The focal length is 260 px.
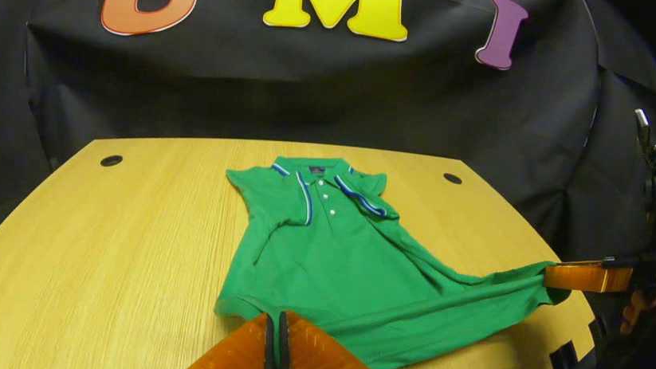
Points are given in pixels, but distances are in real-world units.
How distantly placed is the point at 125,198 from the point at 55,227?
136 millimetres

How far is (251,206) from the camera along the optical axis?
0.353 metres

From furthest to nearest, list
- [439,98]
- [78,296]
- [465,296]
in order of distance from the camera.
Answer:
[439,98] → [465,296] → [78,296]

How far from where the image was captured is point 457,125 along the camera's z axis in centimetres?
64.3

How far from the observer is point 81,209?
0.857ft

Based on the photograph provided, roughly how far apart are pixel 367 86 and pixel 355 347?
0.581m

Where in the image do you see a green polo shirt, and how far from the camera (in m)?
[341,264], 0.304 m

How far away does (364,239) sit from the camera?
353 millimetres

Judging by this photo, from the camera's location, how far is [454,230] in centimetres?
41.7

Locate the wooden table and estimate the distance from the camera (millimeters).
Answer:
[102, 273], 187 millimeters

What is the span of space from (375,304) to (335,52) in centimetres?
55.6

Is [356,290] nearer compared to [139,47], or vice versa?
[356,290]

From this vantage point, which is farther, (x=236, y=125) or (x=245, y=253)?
(x=236, y=125)

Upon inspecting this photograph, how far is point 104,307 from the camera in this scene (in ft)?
0.506

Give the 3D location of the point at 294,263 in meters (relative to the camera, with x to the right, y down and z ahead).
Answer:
(-0.038, 0.106, 0.288)

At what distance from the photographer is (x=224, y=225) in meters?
0.317

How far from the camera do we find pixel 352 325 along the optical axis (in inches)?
8.33

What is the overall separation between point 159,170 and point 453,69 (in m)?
0.744

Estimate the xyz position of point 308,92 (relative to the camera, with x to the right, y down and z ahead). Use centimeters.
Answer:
(-3.4, -24.2, 56.0)
